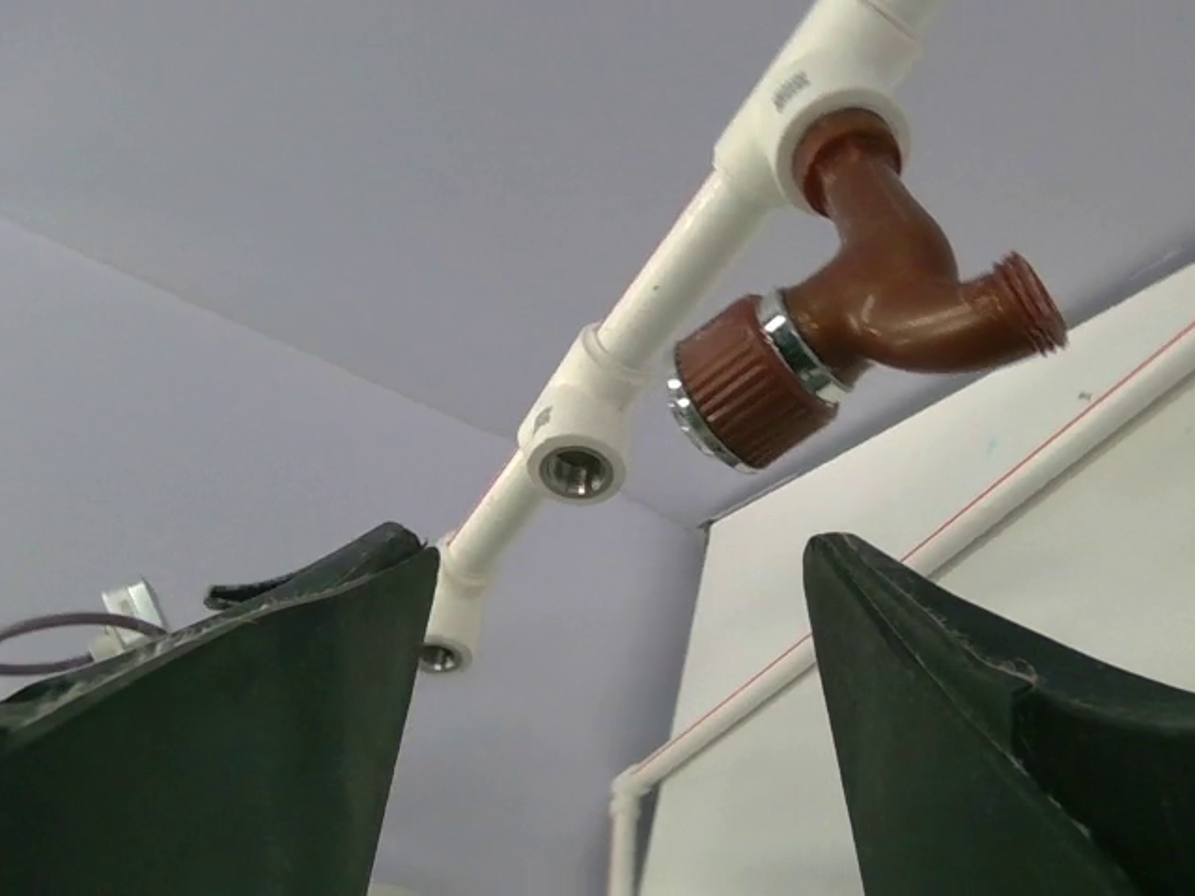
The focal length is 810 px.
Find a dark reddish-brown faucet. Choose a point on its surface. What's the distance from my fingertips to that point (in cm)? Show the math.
Where the fingertips would meet: pixel (617, 543), depth ~ 14.9 cm
Dark reddish-brown faucet: pixel (772, 363), depth ~ 17.6 cm
Ahead = object depth - fingertip depth = 17.6 - 14.9 = 2.7 cm
Right of the fingertips ~ 3.3 cm
Down from the fingertips ~ -3.6 cm
Distance = sqrt(ahead**2 + right**2 + down**2) = sqrt(2.7**2 + 3.3**2 + (-3.6)**2) = 5.6 cm
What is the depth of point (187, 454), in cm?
80.5
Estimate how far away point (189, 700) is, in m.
0.07
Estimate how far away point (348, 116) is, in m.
0.62
